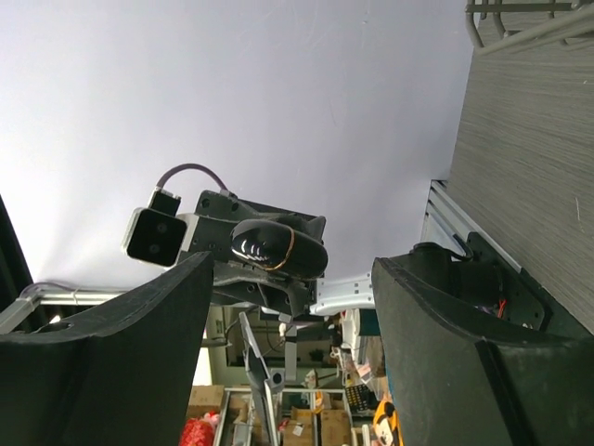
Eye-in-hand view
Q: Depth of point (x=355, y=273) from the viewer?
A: ~86.0 cm
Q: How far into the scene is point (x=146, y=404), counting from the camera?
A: ~8.5 cm
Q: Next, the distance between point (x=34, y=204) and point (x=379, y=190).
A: ~74.0 cm
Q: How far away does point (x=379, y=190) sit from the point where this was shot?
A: ~76.9 cm
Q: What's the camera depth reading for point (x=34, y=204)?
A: ~77.5 cm
